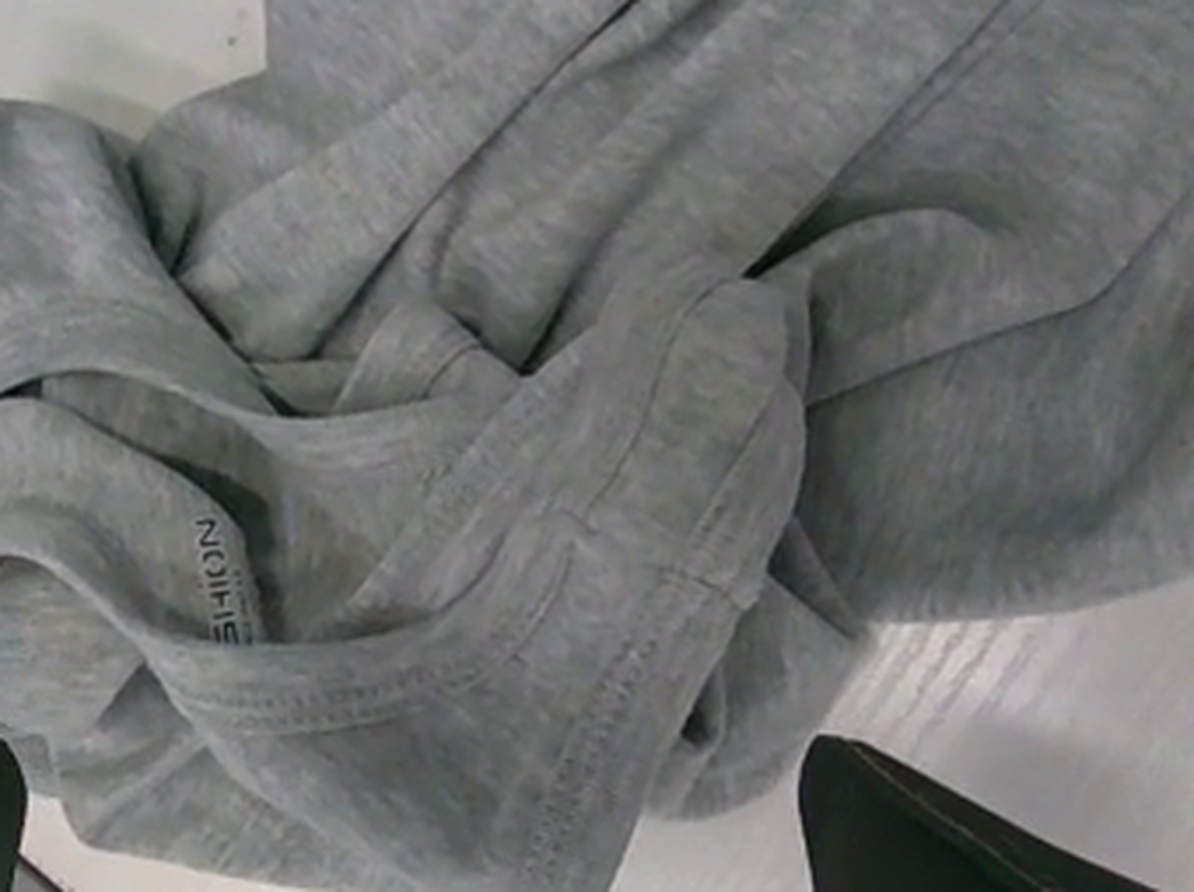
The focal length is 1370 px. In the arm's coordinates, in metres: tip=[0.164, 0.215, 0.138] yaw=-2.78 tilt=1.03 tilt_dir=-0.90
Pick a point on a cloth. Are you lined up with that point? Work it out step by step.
Cloth: at (775, 208)
Spot straight below the gripper: (611, 764)
Gap right in the image ≈ 0.022 m
Gap up in the image ≈ 0.091 m
Image right, in the arm's axes = (cos(yaw), sin(yaw)) = (cos(-2.78), sin(-2.78)) = (-0.935, -0.354)
Image up, in the arm's axes = (-sin(yaw), cos(yaw)) = (0.354, -0.935)
Move = gap right * image right + gap up * image up = 0.022 * (-0.935, -0.354) + 0.091 * (0.354, -0.935) = (0.012, -0.093) m
Target = tip + move = (0.164, 0.215) + (0.012, -0.093) = (0.176, 0.122) m
Length of the move = sqrt(0.012^2 + (-0.093)^2) = 0.094 m
Lined up (within 0.02 m)? 0.094 >= 0.02, so no
